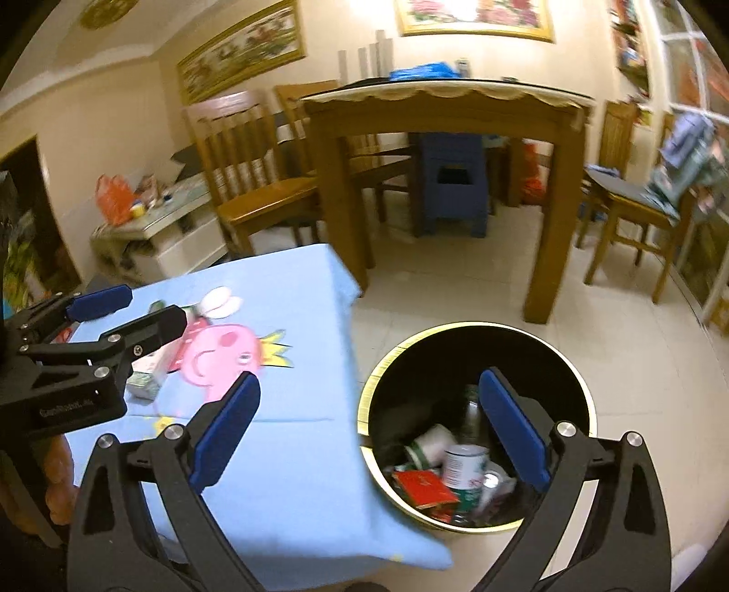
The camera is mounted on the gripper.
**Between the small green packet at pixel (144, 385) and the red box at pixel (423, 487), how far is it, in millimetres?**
370 mm

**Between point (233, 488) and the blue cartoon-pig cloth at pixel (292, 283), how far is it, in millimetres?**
295 mm

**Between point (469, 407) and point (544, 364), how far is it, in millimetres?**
128 mm

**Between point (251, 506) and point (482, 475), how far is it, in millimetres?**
324 mm

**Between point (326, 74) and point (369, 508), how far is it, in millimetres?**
2678 mm

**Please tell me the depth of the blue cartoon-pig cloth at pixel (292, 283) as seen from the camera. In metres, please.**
0.40 m

